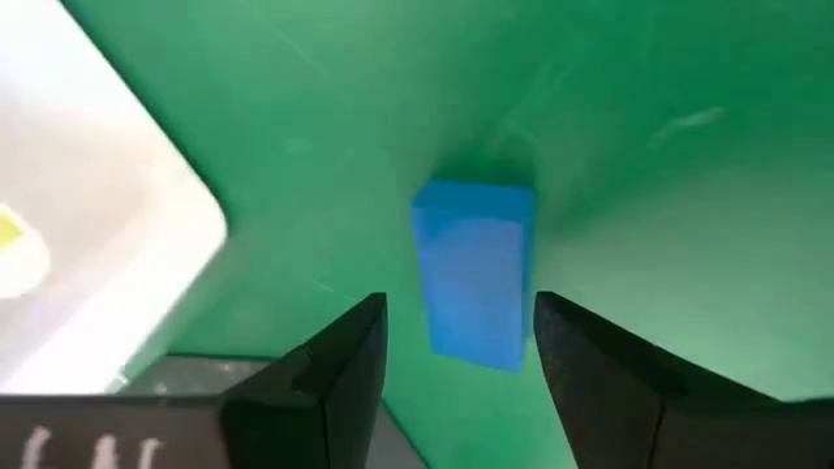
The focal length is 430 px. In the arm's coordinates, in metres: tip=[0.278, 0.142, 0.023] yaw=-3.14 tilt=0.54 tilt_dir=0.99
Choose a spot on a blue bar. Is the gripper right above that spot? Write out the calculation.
Blue bar: pixel (476, 269)
Going straight down, the gripper lands at: (467, 286)
Error right in the image ≈ 0.001 m
Error up in the image ≈ 0.006 m
Image right, in the arm's axes = (cos(yaw), sin(yaw)) = (cos(-3.14), sin(-3.14)) = (-1.000, -0.002)
Image up, in the arm's axes = (-sin(yaw), cos(yaw)) = (0.002, -1.000)
Move = error right · image right + error up · image up = 0.001 · (-1.000, -0.002) + 0.006 · (0.002, -1.000) = (-0.001, -0.006) m
Target = tip + move = (0.278, 0.142) + (-0.001, -0.006) = (0.277, 0.136) m
Length of the move = √((-0.001)² + (-0.006)²) = 0.006 m
Lined up (within 0.02 m)? 0.006 < 0.02, so yes
